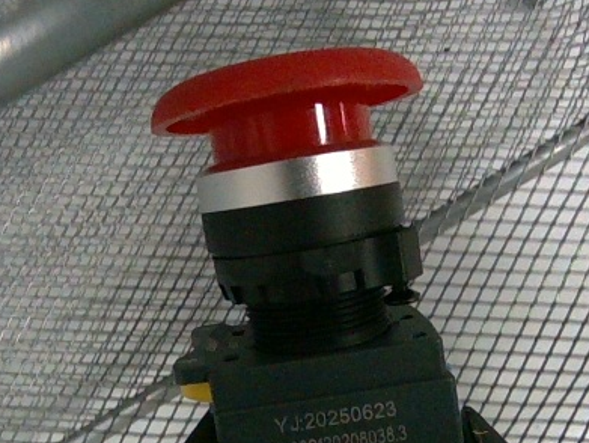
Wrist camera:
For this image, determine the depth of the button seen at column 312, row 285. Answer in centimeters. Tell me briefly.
Roughly 7.8cm from the viewpoint.
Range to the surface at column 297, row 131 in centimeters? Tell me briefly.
Maybe 7.9cm.
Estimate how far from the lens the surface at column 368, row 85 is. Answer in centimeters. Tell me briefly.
7.8cm, roughly.
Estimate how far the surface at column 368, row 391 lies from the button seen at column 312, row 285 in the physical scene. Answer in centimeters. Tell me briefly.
About 1.6cm apart.
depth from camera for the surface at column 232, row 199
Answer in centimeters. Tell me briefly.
Around 8.0cm.
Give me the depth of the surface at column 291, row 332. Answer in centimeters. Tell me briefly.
Estimated at 8.1cm.
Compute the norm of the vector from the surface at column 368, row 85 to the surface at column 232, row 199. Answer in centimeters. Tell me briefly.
Around 2.3cm, point to point.
